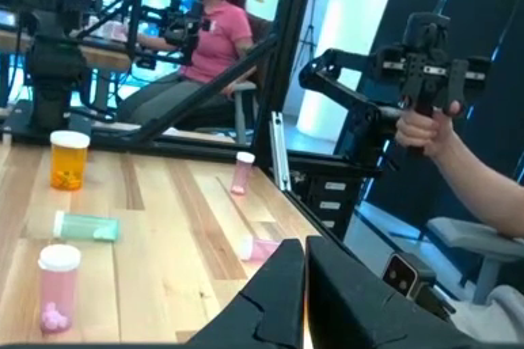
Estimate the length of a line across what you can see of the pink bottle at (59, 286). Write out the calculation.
Actual span ≈ 6.6 cm
Edges: (59, 245), (59, 332)
Span in pixels = 332 - 245 = 87 px
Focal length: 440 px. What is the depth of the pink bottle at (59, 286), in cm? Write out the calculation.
Depth = focal length * actual span / span in pixels = 440 * 6.6 / 87 = 33.4 cm
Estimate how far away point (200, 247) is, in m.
0.498
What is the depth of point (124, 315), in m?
0.363
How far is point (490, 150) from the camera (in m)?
2.504
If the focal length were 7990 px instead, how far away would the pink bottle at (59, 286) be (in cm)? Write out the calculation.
Depth = focal length * actual span / span in pixels = 7990 * 6.6 / 87 = 606.1 cm
